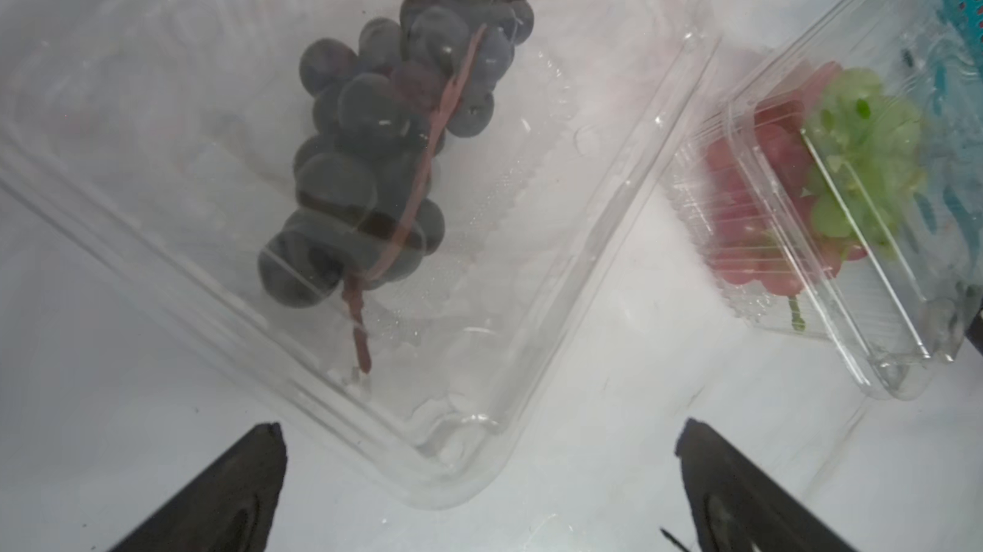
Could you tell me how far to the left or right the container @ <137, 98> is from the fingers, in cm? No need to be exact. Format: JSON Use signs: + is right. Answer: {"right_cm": -11}
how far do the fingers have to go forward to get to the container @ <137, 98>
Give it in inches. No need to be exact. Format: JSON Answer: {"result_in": 3}
